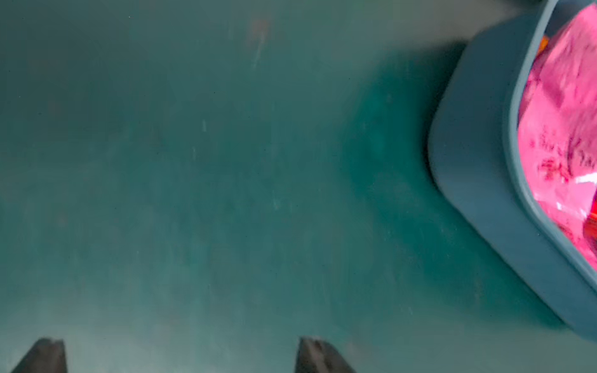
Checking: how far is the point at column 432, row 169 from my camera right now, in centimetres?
The camera is 32.0 cm from the point at column 432, row 169.
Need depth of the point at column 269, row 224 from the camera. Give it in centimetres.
25.2 cm, roughly.
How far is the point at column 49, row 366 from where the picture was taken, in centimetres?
The camera is 8.0 cm from the point at column 49, row 366.
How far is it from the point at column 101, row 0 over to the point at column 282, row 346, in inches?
~8.0 in
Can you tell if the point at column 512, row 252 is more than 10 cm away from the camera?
Yes.
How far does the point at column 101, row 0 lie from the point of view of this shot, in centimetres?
Maybe 19.7 cm.
